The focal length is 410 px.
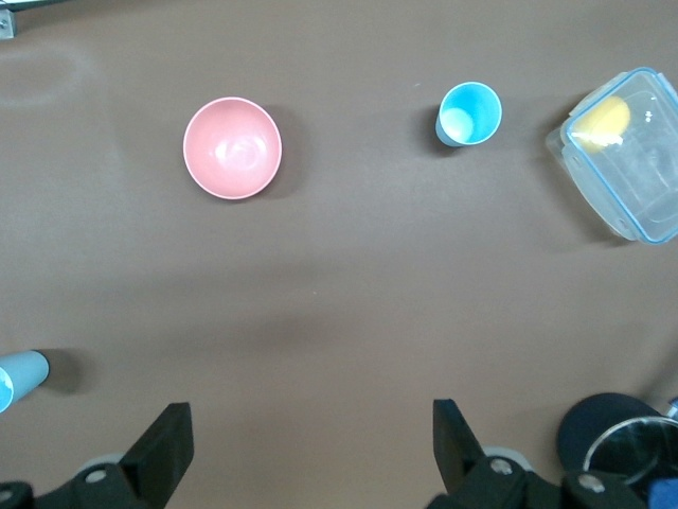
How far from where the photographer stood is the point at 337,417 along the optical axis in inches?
25.12

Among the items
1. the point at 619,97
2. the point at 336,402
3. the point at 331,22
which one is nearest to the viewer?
the point at 619,97

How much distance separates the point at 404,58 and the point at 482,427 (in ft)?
1.844

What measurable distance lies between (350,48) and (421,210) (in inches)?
9.91

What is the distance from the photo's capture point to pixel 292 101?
0.590m

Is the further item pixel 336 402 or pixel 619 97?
pixel 336 402

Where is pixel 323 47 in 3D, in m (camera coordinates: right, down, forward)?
(-0.025, -0.297, 0.581)

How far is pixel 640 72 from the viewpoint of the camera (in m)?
0.497

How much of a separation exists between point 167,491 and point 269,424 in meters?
0.553

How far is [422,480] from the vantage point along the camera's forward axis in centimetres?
64.4

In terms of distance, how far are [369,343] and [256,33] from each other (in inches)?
18.92

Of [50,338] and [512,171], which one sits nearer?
[512,171]

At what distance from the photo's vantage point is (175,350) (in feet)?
2.093

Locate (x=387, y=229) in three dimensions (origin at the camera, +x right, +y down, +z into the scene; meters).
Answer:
(0.067, -0.039, 0.604)

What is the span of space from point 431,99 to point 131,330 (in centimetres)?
57.1

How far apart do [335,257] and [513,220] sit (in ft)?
0.870

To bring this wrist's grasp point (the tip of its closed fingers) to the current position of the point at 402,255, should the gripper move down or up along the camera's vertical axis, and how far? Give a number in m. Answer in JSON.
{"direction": "up", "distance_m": 0.061}

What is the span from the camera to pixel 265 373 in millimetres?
635

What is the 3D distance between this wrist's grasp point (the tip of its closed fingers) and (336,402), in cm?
50.0

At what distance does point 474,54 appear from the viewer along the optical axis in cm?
57.3

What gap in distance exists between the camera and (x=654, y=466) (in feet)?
1.914

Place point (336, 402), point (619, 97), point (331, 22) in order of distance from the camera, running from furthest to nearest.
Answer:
point (336, 402), point (331, 22), point (619, 97)

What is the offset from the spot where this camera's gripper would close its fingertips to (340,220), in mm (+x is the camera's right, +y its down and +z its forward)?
(10, -113, 442)

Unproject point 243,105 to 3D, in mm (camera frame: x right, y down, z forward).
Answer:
(-135, -207, 560)

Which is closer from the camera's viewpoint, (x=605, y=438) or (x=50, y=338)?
(x=605, y=438)

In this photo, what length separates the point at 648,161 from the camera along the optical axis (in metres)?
0.525

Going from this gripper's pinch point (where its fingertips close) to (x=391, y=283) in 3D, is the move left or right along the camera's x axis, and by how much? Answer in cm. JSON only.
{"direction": "right", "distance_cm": 8.5}
